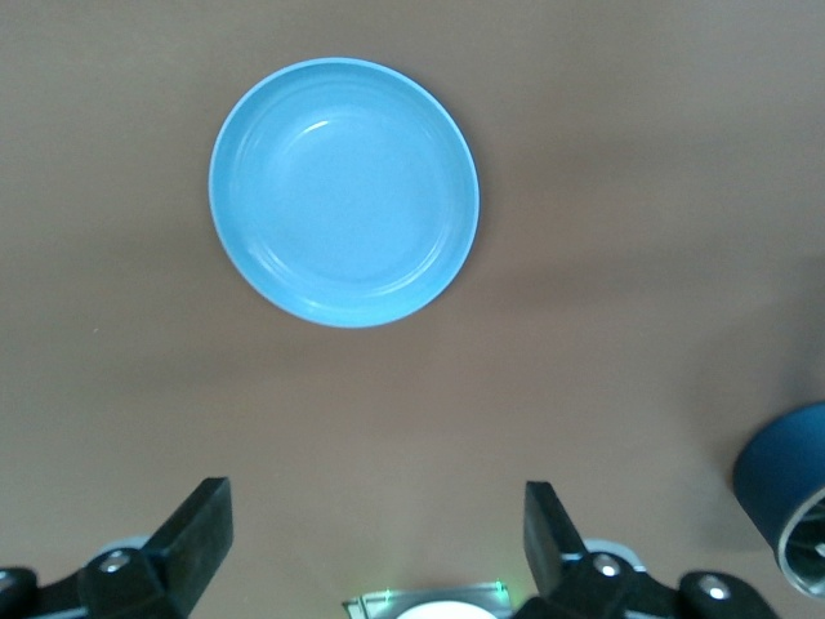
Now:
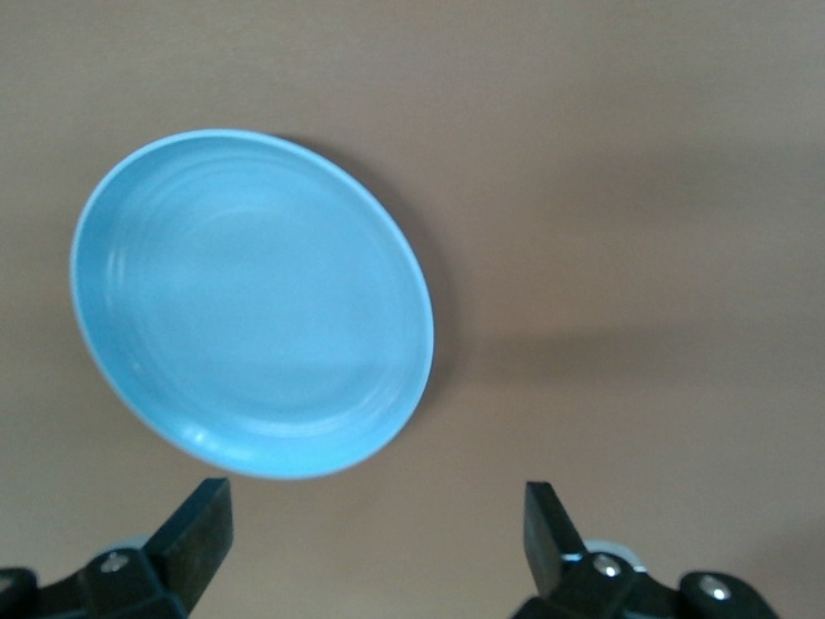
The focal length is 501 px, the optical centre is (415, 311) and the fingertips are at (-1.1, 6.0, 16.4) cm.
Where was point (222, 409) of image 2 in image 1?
[317, 284]
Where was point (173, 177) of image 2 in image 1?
[280, 101]
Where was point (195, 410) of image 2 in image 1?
[298, 287]
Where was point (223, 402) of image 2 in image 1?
[318, 279]
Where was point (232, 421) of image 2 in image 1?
[326, 292]
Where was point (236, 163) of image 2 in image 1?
[328, 86]
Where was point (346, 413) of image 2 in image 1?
[408, 275]
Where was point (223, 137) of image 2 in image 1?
[322, 64]
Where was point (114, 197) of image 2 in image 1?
[239, 121]
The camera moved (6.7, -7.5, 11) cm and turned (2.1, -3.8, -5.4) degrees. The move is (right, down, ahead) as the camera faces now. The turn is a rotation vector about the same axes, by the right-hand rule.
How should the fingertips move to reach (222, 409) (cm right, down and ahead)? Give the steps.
Same point in image 1: (317, 284)
Lens distortion: small
Without the rotation = (317, 284) rotated by (-2.1, 3.8, 5.4) degrees = (353, 295)
Parallax in x = 353 − 222 = 131 px
Pixels from centre = 353 − 415 = -62 px
Depth = (focal length × move right − pixels from centre × move ahead) / parallax = (501 × 6.7 − (-62) × 11) / 131 = (3356.7 − (-682)) / 131 = 4038.7 / 131 = 30.8 cm
Right of the camera ≈ -12.0 cm
Down from the camera ≈ 6.1 cm
From the fingertips = (right, down, depth) − fingertips = (-12.0, 6.1, 30.8) − (-1.1, 6.0, 16.4) = (-10.9, 0.1, 14.4) cm
If I closed now, would that point be between the fingertips? no
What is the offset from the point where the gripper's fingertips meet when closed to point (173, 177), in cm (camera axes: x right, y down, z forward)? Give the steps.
Same point in image 1: (280, 101)
Lens distortion: small
Without the rotation = (280, 101) rotated by (-2.1, 3.8, 5.4) degrees = (336, 115)
Parallax in x = 336 − 173 = 163 px
Pixels from centre = 336 − 415 = -79 px
Depth = (focal length × move right − pixels from centre × move ahead) / parallax = (501 × 6.7 − (-79) × 11) / 163 = (3356.7 − (-869)) / 163 = 4225.7 / 163 = 25.9 cm
Right of the camera = (x − centre x) × depth / focal length = (173 − 415) × 25.9 / 501 = -12.5 cm
Down from the camera = (y − centre y) × depth / focal length = (177 − 311) × 25.9 / 501 = -6.9 cm
From the fingertips = (right, down, depth) − fingertips = (-12.5, -6.9, 25.9) − (-1.1, 6.0, 16.4) = (-11.4, -12.9, 9.5) cm
If I closed now, would that point be between the fingertips? no
